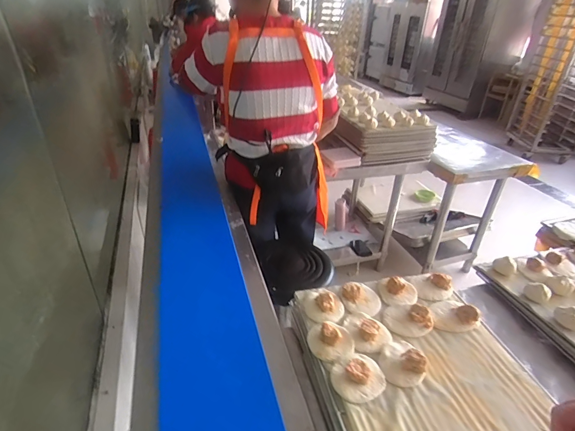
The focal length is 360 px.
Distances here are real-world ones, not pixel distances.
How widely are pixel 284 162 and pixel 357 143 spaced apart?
0.631 meters

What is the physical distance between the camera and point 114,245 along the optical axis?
170.3 centimetres

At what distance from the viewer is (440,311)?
0.817m

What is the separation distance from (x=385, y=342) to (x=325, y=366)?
0.464ft

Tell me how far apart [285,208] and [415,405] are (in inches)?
32.64

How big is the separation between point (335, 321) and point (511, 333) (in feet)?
1.471

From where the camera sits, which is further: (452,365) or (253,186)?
(253,186)

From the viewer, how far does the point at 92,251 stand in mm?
1660

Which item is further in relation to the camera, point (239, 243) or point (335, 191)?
point (335, 191)

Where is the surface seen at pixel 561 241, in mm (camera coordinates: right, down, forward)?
(937, 89, 1214)

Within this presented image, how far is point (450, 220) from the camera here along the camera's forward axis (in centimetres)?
233.4

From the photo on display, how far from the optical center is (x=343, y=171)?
1.677 meters

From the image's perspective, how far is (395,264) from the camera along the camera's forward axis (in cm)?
214.9

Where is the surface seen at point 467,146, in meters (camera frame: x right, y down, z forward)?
(0.975, -0.375, 1.927)

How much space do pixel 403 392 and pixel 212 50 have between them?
1.025m

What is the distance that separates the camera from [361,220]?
2.442 meters

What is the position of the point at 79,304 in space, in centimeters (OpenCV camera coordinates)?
(-74.9, 32.2, 127.7)

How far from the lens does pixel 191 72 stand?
122.6 cm

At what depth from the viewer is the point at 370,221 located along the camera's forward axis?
2.383m

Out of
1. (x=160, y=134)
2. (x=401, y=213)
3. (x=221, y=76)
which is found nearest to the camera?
(x=221, y=76)

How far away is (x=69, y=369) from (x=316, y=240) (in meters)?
1.451

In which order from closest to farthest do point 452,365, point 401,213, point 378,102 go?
1. point 452,365
2. point 378,102
3. point 401,213

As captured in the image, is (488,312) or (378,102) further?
(378,102)
